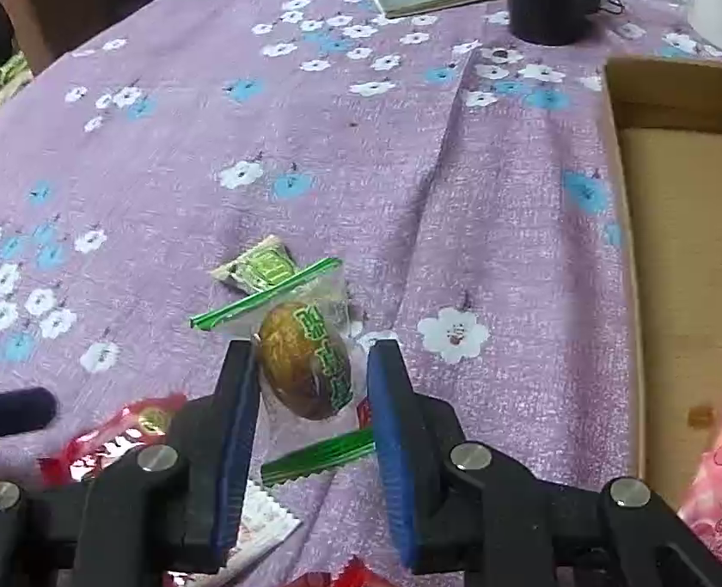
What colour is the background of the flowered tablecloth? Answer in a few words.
Light purple
Say the depth of the cloth at pixel (164, 154). (Unit: metres) Answer in JSON.
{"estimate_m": 0.305}
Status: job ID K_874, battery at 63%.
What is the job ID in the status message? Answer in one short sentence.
The job ID is K_874.
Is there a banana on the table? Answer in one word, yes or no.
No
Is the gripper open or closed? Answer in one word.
Open
